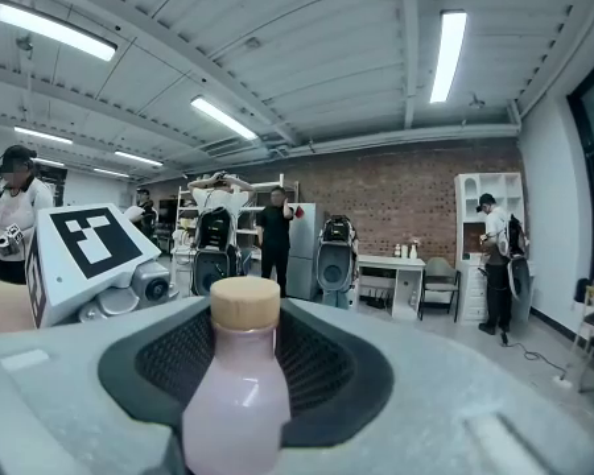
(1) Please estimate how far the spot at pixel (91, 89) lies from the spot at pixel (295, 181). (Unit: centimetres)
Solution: 374 centimetres
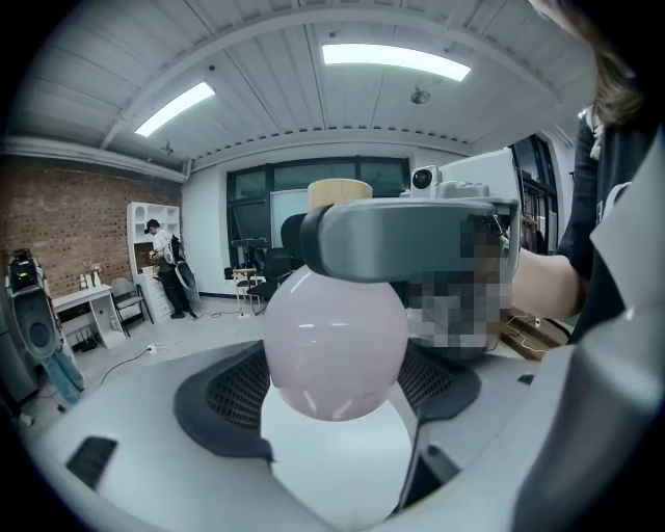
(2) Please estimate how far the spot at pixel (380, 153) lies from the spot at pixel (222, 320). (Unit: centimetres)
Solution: 370 centimetres
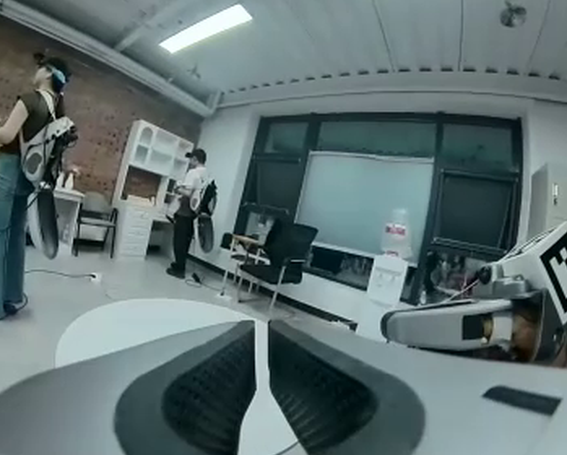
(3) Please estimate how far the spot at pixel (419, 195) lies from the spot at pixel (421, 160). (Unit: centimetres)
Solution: 42 centimetres
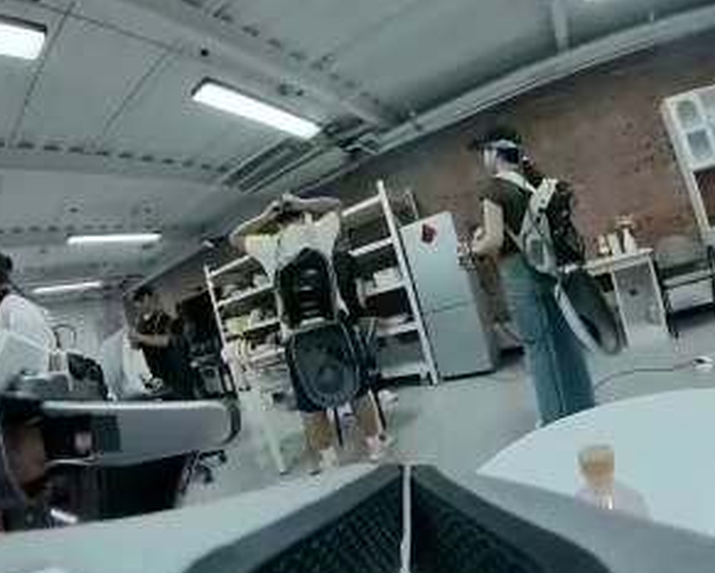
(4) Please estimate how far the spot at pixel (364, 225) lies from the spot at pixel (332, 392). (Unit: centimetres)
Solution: 251 centimetres
